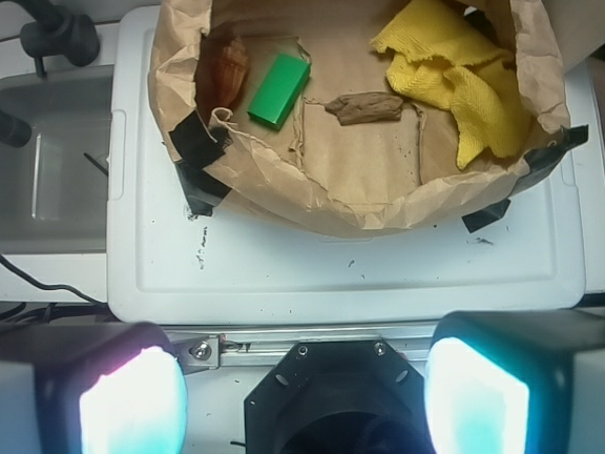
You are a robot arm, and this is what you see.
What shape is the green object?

A rectangular block

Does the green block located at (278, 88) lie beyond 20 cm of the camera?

Yep.

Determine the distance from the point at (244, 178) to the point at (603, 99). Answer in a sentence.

Taking depth into account, the point at (244, 178) and the point at (603, 99) are 37.7 cm apart.

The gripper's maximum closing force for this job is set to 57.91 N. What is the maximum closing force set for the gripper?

57.91 N

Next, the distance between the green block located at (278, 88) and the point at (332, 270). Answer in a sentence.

The green block located at (278, 88) and the point at (332, 270) are 15.7 cm apart.

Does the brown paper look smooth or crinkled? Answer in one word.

Crinkled

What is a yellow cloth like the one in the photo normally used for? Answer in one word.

Cleaning

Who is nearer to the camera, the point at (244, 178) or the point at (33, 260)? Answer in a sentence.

Of the point at (244, 178) and the point at (33, 260), the one in front from the camera's view is the point at (244, 178).

